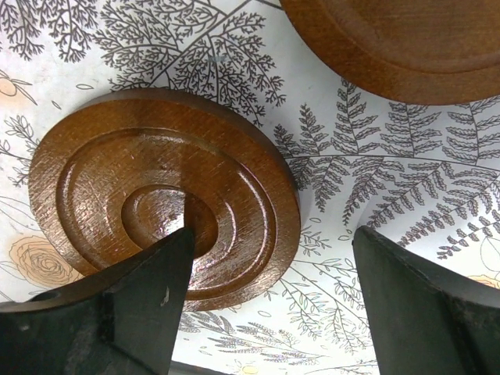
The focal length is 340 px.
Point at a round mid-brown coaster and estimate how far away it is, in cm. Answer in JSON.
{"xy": [153, 164], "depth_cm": 12.7}
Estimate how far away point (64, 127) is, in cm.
11.8
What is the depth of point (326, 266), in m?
0.17
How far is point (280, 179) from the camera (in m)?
0.13
